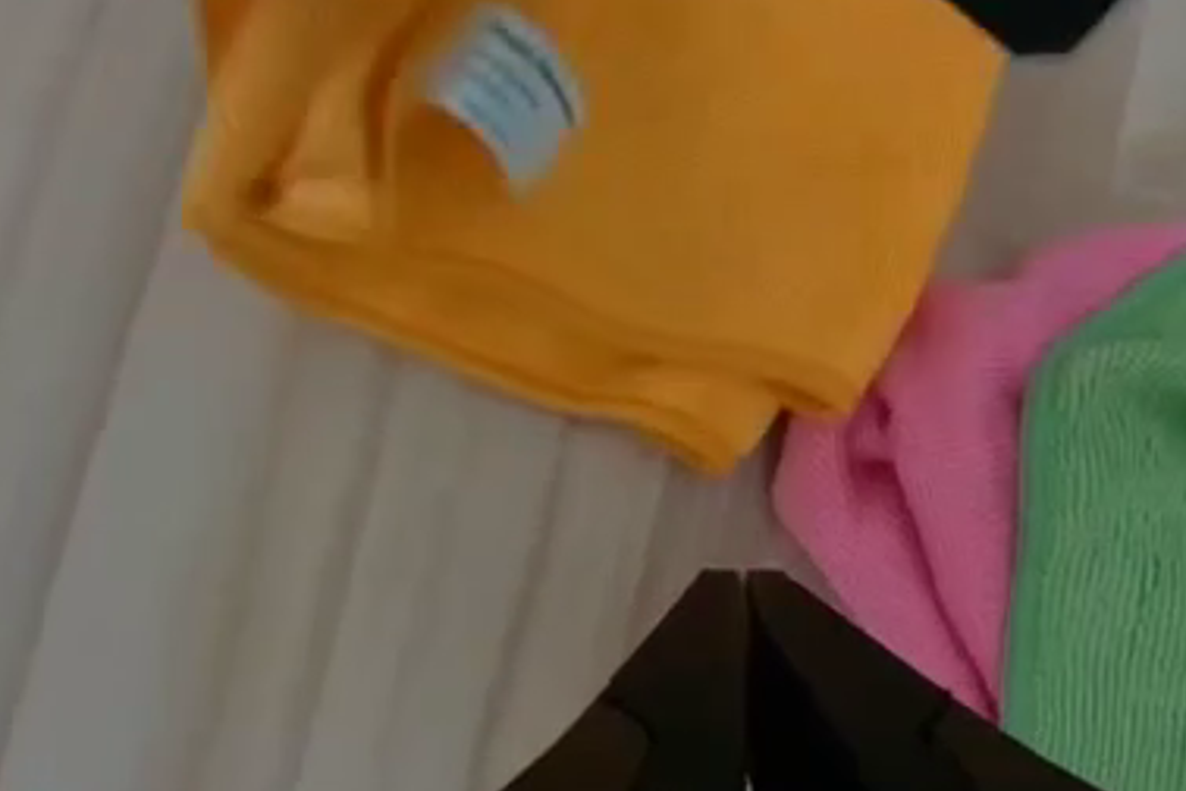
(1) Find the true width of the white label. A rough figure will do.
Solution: Roughly 23 mm
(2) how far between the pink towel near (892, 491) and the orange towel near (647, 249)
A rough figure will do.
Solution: Roughly 71 mm
